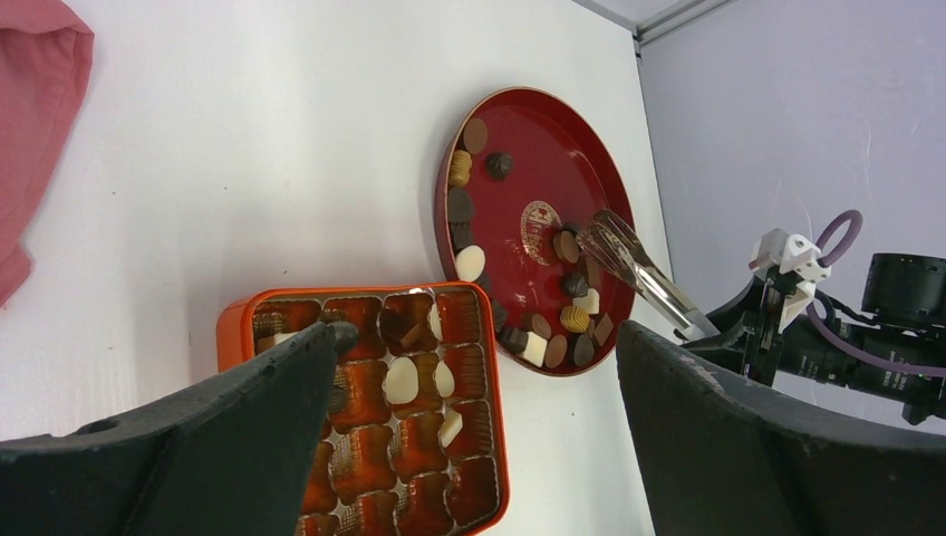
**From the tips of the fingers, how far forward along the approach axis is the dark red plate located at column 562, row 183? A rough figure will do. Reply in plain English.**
Something like 35 centimetres.

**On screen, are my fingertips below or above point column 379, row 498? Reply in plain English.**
The fingertips appear above point column 379, row 498 in the photo.

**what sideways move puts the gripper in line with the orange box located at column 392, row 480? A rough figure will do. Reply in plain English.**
Roughly 6 centimetres to the left.

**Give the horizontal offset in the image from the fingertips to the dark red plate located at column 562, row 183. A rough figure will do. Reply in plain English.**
From here, 10 centimetres to the right.

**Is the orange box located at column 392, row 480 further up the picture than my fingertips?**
No.

